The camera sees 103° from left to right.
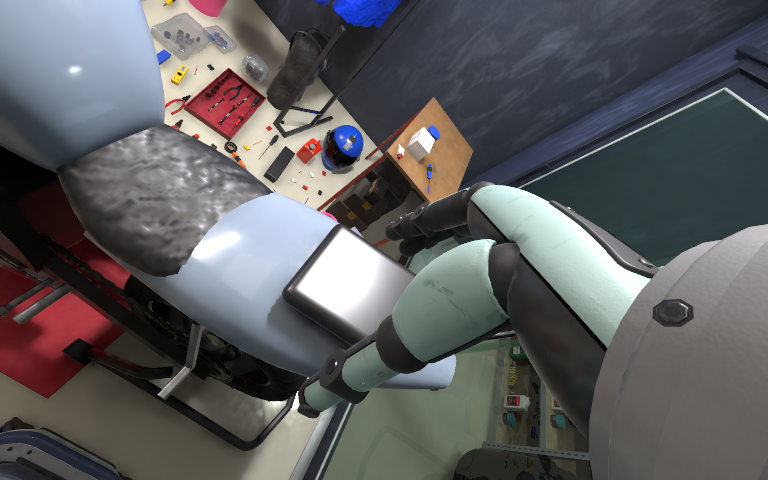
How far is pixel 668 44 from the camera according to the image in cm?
157.5

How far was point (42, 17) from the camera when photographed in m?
0.394

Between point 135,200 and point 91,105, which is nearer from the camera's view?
point 91,105

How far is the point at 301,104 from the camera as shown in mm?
2160

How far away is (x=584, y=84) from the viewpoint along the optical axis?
5.925 ft

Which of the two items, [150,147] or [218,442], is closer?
[150,147]

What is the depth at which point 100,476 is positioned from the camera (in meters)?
0.806

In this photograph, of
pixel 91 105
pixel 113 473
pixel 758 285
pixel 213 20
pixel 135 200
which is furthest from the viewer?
pixel 213 20

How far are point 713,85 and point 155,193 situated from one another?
205.0cm

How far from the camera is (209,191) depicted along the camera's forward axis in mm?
597

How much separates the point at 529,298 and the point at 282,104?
2.196 m

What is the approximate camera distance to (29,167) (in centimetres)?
57.3

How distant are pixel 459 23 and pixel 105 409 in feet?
8.134

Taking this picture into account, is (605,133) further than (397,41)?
No

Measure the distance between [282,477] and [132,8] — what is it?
159.5cm

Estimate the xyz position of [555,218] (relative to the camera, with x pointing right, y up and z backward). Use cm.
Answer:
(4.3, 0.5, -7.6)

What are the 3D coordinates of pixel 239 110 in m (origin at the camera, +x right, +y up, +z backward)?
(-0.848, 0.760, -1.789)

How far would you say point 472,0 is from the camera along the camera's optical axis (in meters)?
1.755

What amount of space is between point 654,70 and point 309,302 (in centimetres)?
222.1

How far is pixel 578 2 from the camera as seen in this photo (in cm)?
160.0

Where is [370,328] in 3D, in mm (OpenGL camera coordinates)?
(-23, -148, -511)

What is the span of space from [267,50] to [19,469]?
233.3 centimetres

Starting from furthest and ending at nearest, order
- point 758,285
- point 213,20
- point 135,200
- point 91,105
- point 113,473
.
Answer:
point 213,20 > point 113,473 > point 135,200 > point 91,105 > point 758,285
